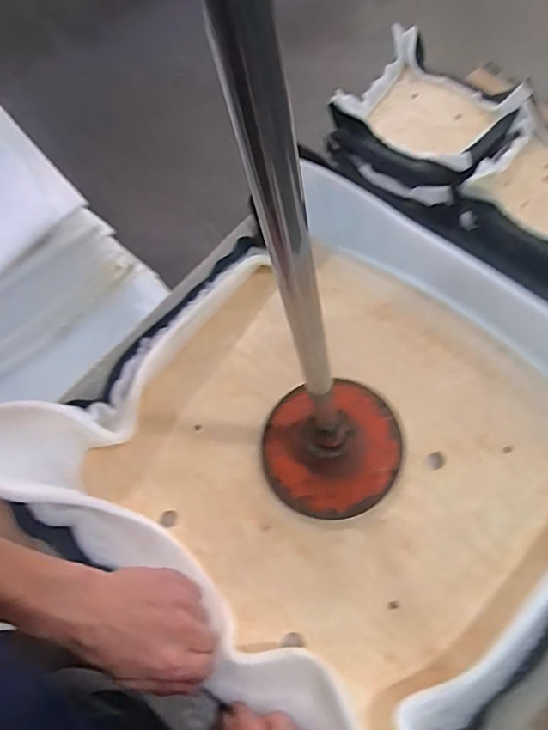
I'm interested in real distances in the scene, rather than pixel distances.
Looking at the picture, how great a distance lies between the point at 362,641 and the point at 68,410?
35.9cm

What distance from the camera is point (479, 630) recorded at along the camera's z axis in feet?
1.486

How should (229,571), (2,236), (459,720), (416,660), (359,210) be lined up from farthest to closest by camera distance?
1. (2,236)
2. (359,210)
3. (229,571)
4. (416,660)
5. (459,720)

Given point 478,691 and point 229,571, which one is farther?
point 229,571

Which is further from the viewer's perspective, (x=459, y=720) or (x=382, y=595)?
(x=382, y=595)

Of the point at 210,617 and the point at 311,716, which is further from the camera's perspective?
the point at 210,617

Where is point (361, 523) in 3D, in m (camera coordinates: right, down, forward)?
(0.087, 0.155, 0.497)

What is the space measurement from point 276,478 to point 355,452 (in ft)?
0.275

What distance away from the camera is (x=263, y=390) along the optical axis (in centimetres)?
57.2

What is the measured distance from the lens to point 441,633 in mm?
456

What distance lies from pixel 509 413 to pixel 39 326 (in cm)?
138.8

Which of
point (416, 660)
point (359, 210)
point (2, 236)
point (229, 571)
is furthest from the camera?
point (2, 236)

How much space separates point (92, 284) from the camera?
62.65 inches

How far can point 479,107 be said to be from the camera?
5.303 feet

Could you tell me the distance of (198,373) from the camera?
23.88 inches

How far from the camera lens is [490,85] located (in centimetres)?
205.3

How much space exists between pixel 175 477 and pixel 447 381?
30.4 centimetres

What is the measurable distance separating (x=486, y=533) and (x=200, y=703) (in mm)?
293

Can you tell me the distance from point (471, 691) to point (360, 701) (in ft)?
0.324

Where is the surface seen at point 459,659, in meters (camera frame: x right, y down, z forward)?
(0.168, 0.264, 0.446)

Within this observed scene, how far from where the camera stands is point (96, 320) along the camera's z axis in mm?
1671

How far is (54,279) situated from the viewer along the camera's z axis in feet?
4.887

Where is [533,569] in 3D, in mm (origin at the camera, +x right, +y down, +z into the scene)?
(249, 196, 467)
